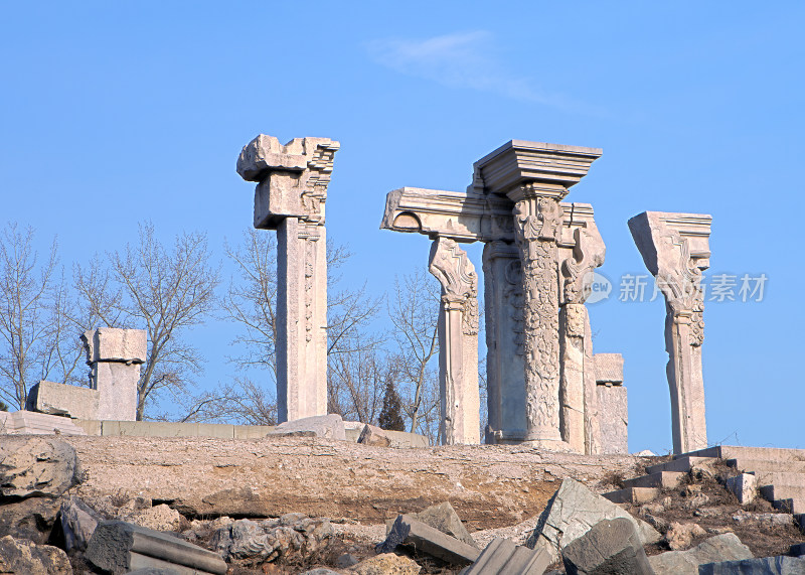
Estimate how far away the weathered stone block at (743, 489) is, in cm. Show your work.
Opposite edges: (743, 473), (743, 505)
Real span ≈ 30.2 cm
Apparent span = 505 − 473 = 32 px
Focal length ≈ 2250 px
Distance = focal length × real span ÷ apparent span = 2250 × 30.2 ÷ 32 = 2123.4 cm
